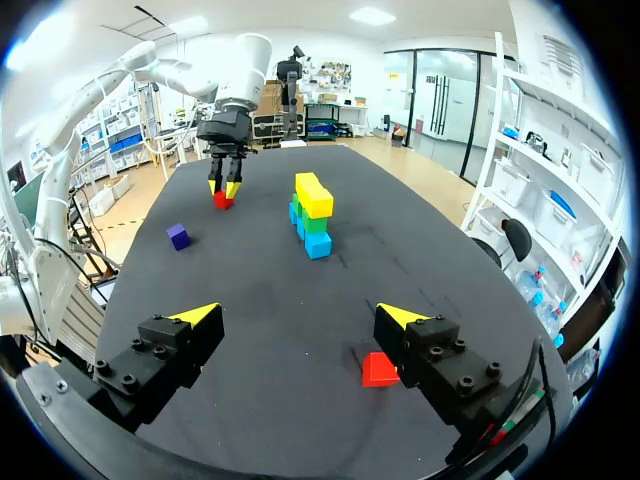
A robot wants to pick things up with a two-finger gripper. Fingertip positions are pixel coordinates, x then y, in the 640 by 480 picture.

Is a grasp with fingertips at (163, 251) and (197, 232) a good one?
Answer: Yes

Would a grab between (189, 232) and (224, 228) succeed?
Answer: No

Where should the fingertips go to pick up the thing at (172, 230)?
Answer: [[167, 248], [191, 234]]

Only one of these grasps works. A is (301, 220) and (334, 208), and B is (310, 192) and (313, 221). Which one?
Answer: A

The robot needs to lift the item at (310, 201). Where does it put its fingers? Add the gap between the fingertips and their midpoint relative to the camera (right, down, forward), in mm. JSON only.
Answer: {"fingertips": [[285, 209], [345, 211]], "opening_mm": 87, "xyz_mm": [12, -34, 304]}

